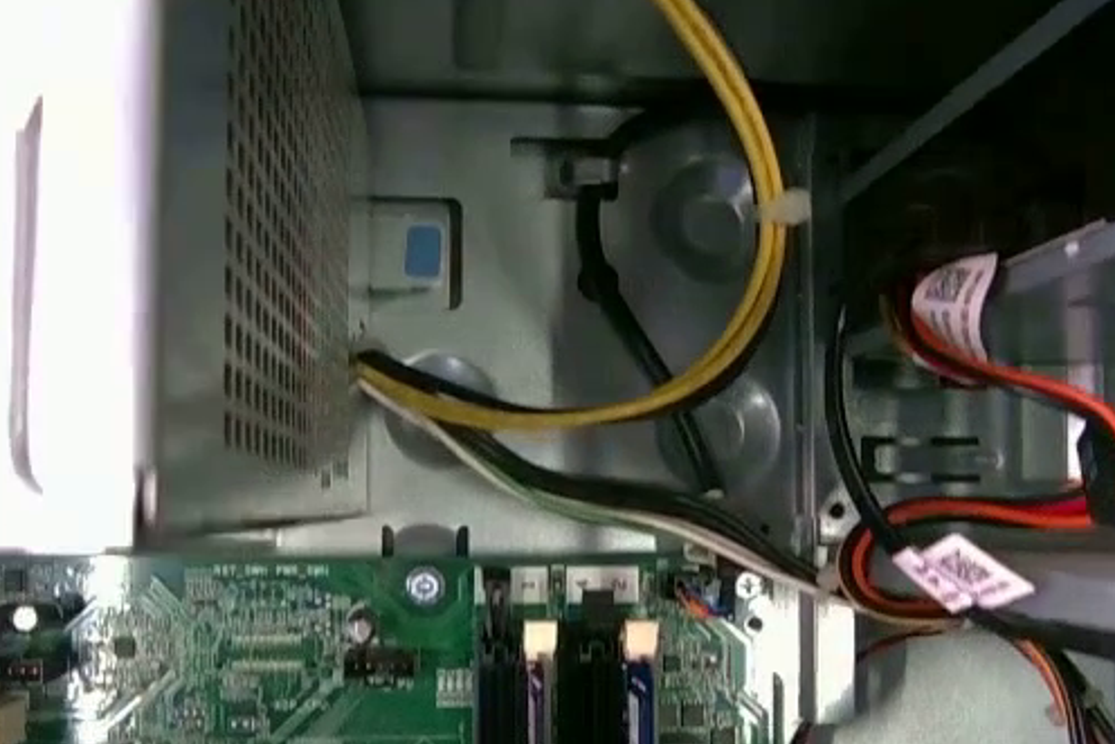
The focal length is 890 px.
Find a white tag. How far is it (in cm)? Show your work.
Location: (956, 558)
Edge pixels: (934, 544), (1013, 599)
Size in the image = √((1013 − 934)² + (599 − 544)²) = 96 px
Physical size ≈ 1.3 cm
Distance from the camera = focal length × physical size ÷ size in the image = 890 × 1.3 ÷ 96 = 12.1 cm
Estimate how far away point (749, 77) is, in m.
0.20
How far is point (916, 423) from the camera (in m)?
0.21
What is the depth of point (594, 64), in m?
0.20
